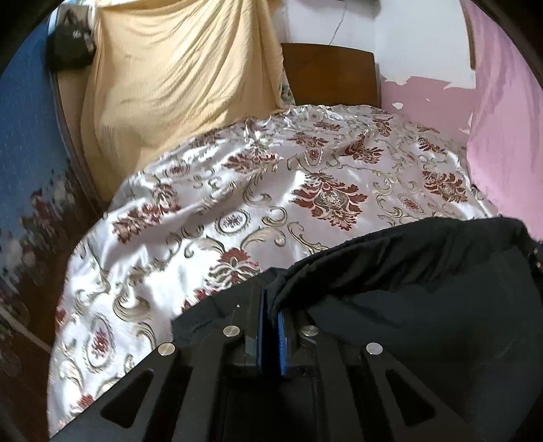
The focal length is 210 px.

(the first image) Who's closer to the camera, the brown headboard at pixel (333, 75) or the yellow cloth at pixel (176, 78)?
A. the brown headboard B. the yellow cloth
B
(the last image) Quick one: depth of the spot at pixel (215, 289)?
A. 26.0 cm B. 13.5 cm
A
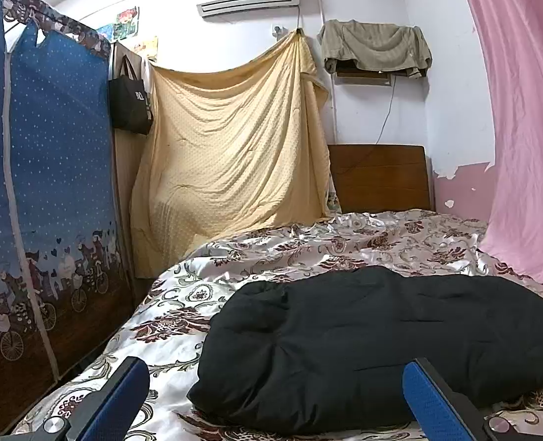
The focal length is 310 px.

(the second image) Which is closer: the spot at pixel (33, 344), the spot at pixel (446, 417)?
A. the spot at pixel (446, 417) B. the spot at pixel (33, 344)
A
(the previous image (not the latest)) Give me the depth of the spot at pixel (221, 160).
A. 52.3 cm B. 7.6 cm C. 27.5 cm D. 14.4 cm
A
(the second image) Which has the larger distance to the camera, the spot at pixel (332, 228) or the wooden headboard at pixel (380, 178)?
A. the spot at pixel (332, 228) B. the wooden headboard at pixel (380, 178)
B
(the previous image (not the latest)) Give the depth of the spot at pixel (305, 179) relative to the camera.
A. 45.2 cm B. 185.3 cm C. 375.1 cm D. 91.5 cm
A
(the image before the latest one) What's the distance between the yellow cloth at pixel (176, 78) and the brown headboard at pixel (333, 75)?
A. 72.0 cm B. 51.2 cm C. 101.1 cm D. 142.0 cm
C
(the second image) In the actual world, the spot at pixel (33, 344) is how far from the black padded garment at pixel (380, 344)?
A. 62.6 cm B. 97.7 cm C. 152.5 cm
B
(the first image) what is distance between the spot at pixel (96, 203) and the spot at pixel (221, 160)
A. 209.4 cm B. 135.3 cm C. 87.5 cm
C
